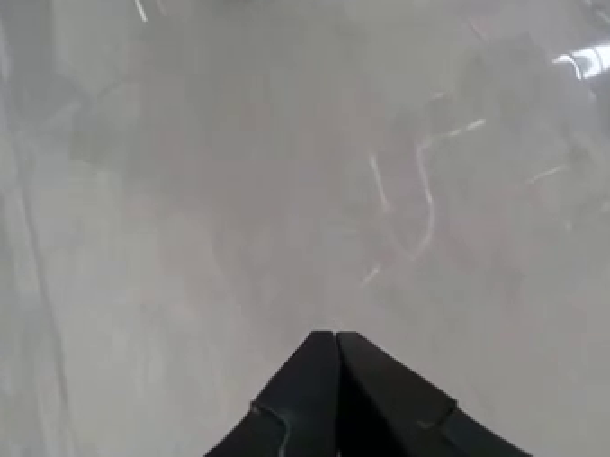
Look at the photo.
### I'm checking: pixel (465, 103) further than 15 centimetres from the camera? (Y/N)
Y.

### what's the real distance pixel (269, 348) to pixel (465, 103)
Answer in cm.
Roughly 12.0 centimetres.

### Need depth of pixel (279, 418) from the camera. Answer in cm.
Roughly 7.0 centimetres.

### closer to camera: pixel (479, 69) or pixel (565, 186)?
Pixel (565, 186).

### How far is pixel (269, 348) from where the picture was taken? Answer in cm.
Roughly 16.9 centimetres.

